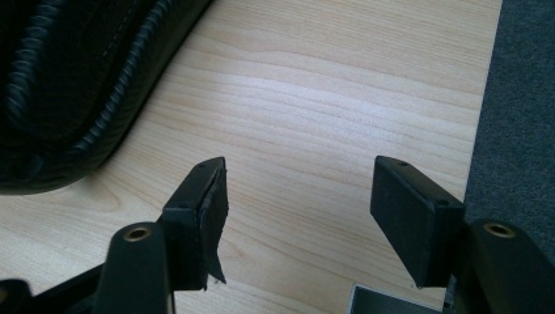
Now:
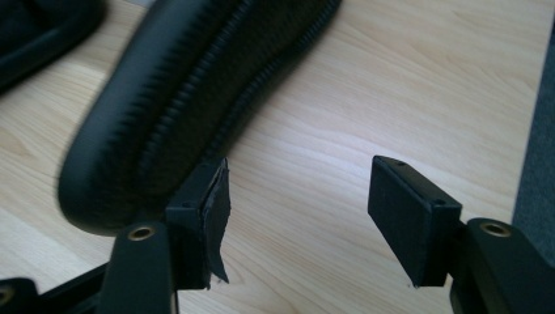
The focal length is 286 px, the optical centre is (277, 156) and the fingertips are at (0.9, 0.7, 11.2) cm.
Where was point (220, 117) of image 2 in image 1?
[116, 51]
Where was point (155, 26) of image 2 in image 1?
out of view
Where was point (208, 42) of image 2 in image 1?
out of view
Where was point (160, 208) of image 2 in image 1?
[66, 157]
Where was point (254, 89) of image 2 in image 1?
[155, 26]
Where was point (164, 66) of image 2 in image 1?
out of view
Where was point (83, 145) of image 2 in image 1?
out of view
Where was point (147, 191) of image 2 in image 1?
[38, 137]
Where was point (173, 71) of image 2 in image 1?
out of view
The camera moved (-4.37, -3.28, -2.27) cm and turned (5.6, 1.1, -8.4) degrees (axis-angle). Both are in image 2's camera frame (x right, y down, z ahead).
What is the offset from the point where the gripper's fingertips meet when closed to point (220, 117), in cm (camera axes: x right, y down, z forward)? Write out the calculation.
In image 1: (116, 51)
Lens distortion: small
With the camera's turn undone = (116, 51) rotated by (-5.6, -1.1, 8.4) degrees = (129, 59)
Disparity in x = 129 - 220 = -91 px
Pixels from centre = 129 - 277 = -148 px
Depth = (focal length * move right - pixels from centre * move ahead) / disparity = (286 * (-4.37) - (-148) * (-2.27)) / (-91) = (-1249.82 - 335.96) / (-91) = -1585.78 / (-91) = 17.4 cm
Right of the camera = (x - centre x) * depth / focal length = (220 - 277) * 17.4 / 286 = -3.5 cm
Down from the camera = (y - centre y) * depth / focal length = (117 - 156) * 17.4 / 286 = -2.4 cm
Offset = (right, down, depth) - fingertips = (-3.5, -2.4, 17.4) - (0.9, 0.7, 11.2) = (-4.4, -3.1, 6.2) cm
Between the fingers? no
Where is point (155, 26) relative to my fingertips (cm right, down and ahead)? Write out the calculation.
In image 1: out of view, so can't triangulate
Depth by eye: about 13.7 cm
Right of the camera = (x - centre x) * depth / focal length = (155 - 277) * 13.7 / 286 = -5.8 cm
Down from the camera = (y - centre y) * depth / focal length = (26 - 156) * 13.7 / 286 = -6.2 cm
Offset = (right, down, depth) - fingertips = (-5.8, -6.2, 13.7) - (0.9, 0.7, 11.2) = (-6.7, -6.9, 2.5) cm
Between the fingers? no
